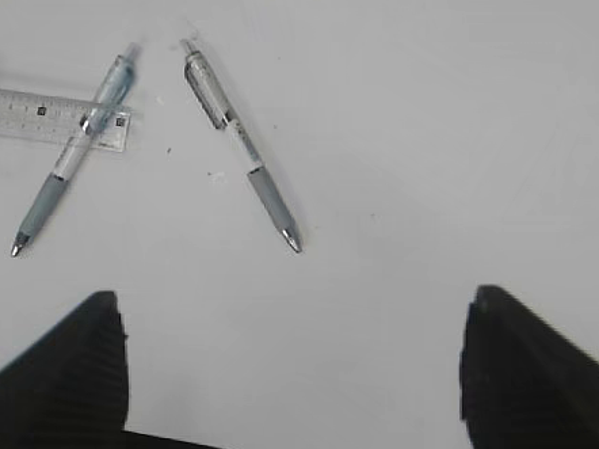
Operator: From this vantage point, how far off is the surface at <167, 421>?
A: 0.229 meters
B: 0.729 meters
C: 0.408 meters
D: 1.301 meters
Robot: C
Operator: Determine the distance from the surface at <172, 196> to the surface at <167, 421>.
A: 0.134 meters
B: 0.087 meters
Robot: A
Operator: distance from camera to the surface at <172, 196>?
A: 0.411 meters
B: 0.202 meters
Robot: A
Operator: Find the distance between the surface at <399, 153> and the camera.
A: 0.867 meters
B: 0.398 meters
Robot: B
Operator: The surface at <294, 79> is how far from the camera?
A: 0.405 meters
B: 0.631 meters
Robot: A
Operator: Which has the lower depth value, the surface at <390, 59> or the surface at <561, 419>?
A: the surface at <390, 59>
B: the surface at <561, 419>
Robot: B
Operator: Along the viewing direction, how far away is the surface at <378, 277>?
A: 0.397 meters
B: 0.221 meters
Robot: A
